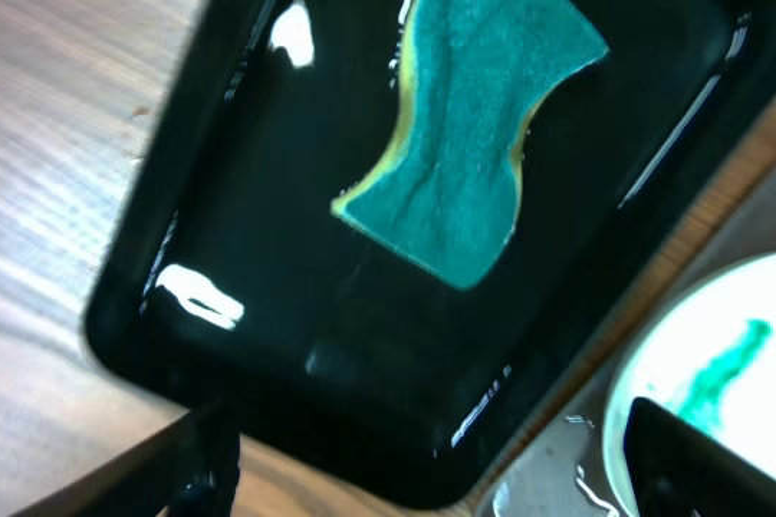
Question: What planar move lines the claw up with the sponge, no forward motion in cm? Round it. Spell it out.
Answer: Right by two centimetres, then up by seven centimetres.

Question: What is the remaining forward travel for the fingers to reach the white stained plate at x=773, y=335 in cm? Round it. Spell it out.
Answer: Twelve centimetres.

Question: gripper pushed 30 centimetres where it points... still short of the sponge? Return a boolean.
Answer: False

